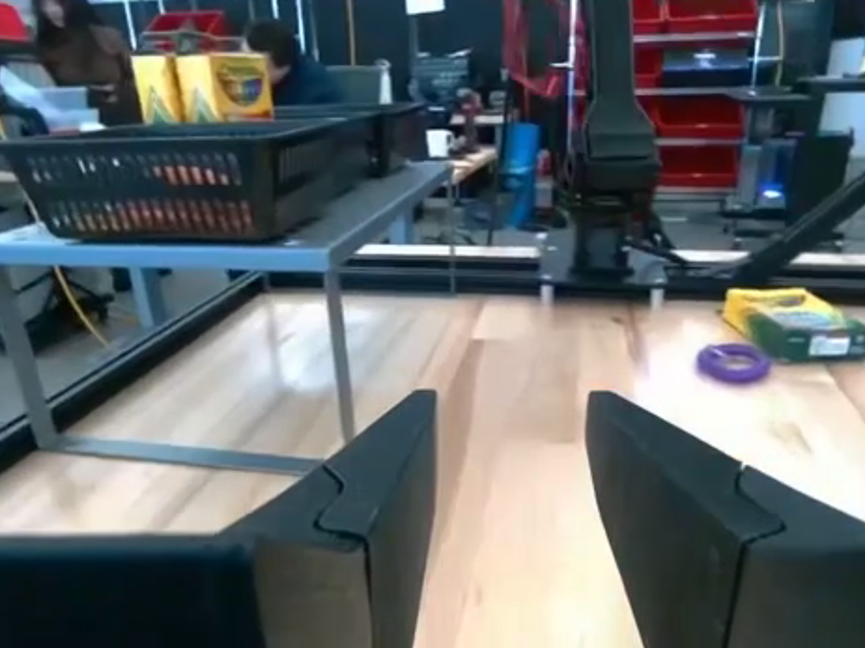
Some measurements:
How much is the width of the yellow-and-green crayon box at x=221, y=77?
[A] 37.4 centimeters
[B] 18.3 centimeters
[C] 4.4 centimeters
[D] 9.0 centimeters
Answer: [C]
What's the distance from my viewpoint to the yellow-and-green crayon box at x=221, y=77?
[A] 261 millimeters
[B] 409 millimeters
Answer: [B]
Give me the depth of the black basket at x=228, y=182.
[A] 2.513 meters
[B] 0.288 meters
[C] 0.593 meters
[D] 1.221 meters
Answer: [B]
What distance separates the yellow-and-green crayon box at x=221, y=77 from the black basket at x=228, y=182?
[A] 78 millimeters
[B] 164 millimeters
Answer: [B]
